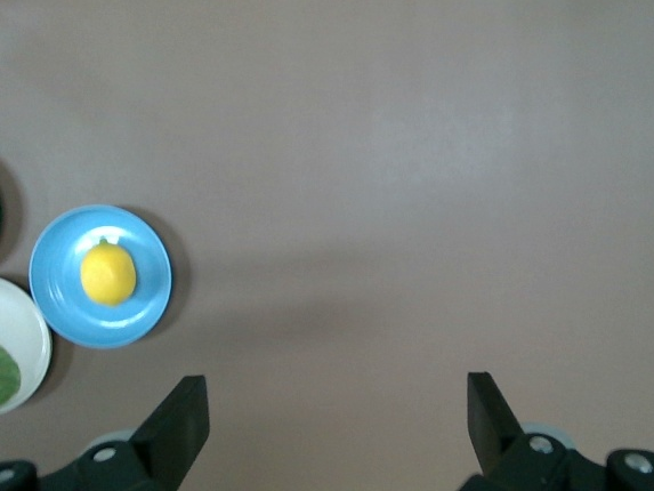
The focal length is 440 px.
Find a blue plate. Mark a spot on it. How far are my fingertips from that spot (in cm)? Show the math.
Where the fingertips would meet: pixel (338, 379), depth ≈ 16.4 cm
Blue plate: pixel (89, 324), depth ≈ 62.6 cm
Forward = object depth - fingertip depth = 62.6 - 16.4 = 46.2 cm
Right of the fingertips ≈ -38.7 cm
Down from the fingertips ≈ 9.2 cm
Straight-line distance = sqrt(forward^2 + right^2 + down^2) = sqrt(46.2^2 + (-38.7)^2 + 9.2^2) = 61.0 cm
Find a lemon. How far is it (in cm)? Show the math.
Position in the image: (107, 267)
Edge pixels: (95, 301), (121, 248)
Span in the image = sqrt((121 - 95)^2 + (301 - 248)^2) = 59 px
True span ≈ 7.5 cm
Depth = focal length * true span / span in the image = 440 * 7.5 / 59 = 55.9 cm
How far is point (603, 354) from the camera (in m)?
0.627
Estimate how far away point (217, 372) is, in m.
0.638
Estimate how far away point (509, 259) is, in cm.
62.2
